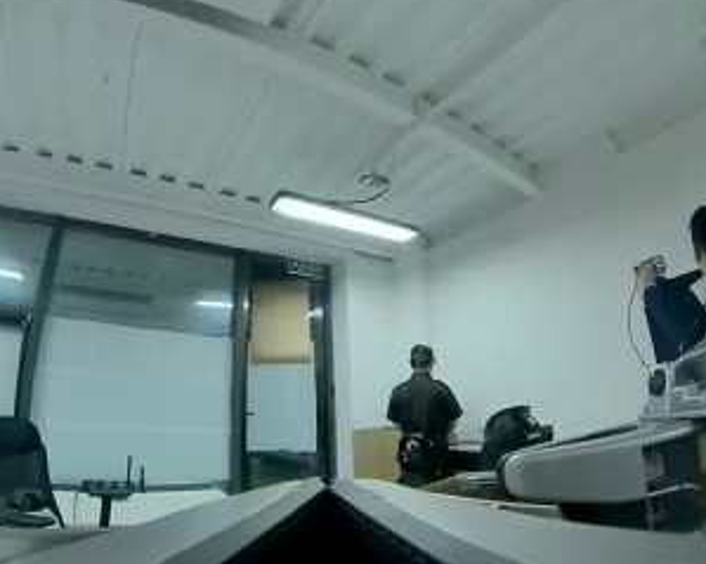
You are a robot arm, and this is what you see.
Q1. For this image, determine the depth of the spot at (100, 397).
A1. It's 91.8 inches away.

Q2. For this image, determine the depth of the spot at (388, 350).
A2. It's 152.5 inches away.

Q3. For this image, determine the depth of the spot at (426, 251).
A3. It's 160.0 inches away.

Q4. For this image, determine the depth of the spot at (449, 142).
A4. It's 93.8 inches away.

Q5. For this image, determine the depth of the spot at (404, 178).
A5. It's 120.5 inches away.

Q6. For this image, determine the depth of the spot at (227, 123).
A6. It's 89.4 inches away.

